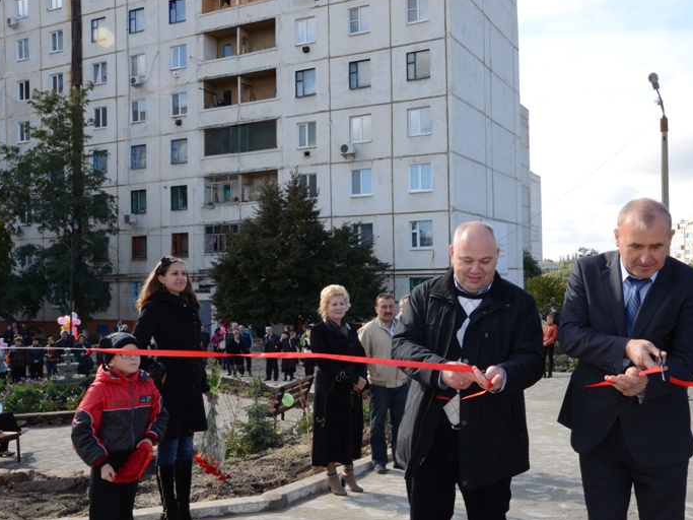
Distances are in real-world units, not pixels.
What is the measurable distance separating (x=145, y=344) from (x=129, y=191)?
39.1 meters

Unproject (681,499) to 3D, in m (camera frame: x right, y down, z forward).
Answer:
(1.67, 1.19, 3.60)

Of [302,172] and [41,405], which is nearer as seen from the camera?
[41,405]

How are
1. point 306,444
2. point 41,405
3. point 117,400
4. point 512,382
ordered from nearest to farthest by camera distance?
point 512,382, point 117,400, point 306,444, point 41,405

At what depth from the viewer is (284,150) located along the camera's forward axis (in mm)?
37857

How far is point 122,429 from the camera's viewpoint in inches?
191

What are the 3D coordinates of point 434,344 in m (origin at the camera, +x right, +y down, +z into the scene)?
(0.50, 0.48, 4.09)

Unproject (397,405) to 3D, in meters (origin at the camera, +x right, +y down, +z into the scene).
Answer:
(0.59, 1.70, 8.51)

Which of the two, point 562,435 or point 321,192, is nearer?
point 562,435

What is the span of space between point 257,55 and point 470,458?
36.9 m

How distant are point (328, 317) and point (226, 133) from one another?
111 ft

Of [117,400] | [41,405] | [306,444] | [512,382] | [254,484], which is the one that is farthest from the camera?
[41,405]

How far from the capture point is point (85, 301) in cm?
3962

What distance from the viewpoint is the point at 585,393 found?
12.5 feet

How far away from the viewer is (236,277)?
1378 inches

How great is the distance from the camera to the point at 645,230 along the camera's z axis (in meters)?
3.58

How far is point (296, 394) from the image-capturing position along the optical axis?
1376 cm

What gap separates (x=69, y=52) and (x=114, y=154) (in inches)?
272

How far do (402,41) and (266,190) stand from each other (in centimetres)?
952

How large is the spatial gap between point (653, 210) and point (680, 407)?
101 centimetres

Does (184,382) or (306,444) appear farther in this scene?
(306,444)

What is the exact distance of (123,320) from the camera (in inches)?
1684

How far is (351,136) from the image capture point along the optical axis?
1417 inches
